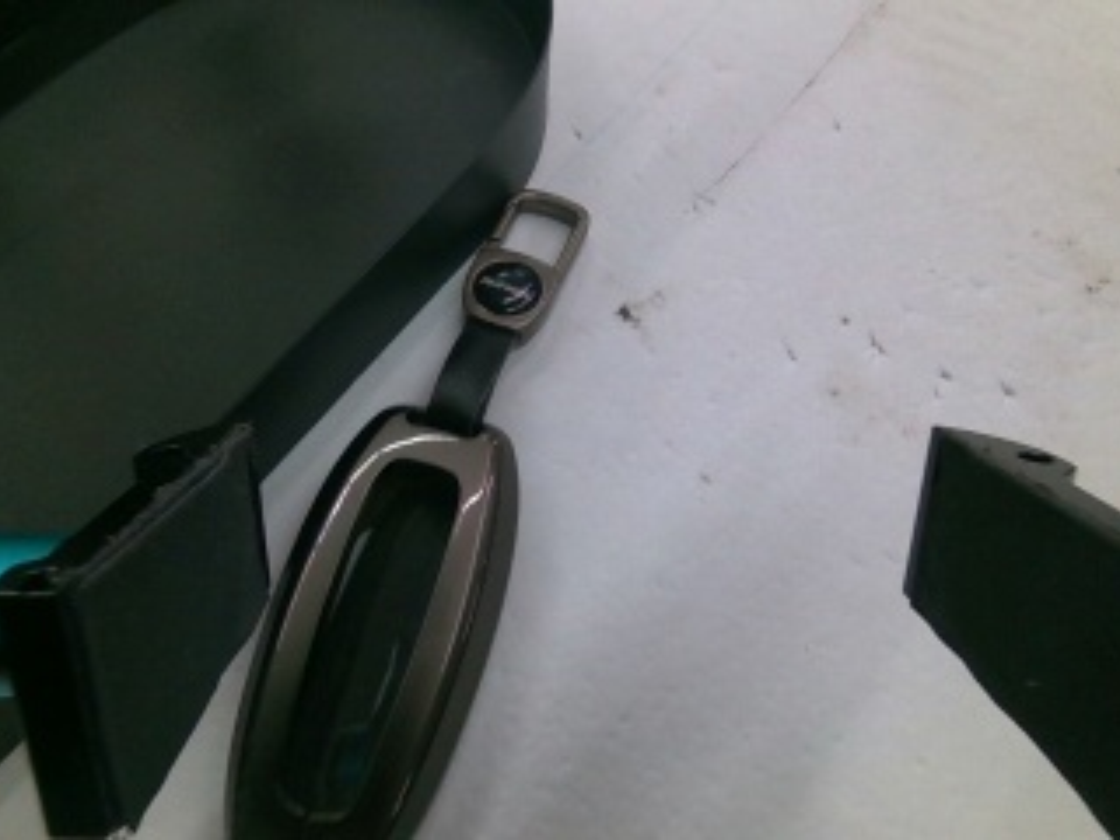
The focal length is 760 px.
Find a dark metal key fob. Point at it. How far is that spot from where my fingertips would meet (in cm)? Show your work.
Where the fingertips would meet: pixel (576, 470), depth ≈ 11.4 cm
Dark metal key fob: pixel (372, 645), depth ≈ 14.0 cm
Ahead = object depth - fingertip depth = 14.0 - 11.4 = 2.6 cm
Right of the fingertips ≈ -3.5 cm
Down from the fingertips ≈ 3.4 cm
Total distance = sqrt(ahead^2 + right^2 + down^2) = sqrt(2.6^2 + (-3.5)^2 + 3.4^2) = 5.5 cm
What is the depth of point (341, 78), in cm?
21.4
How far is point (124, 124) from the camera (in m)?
0.207
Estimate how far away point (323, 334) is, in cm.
15.4
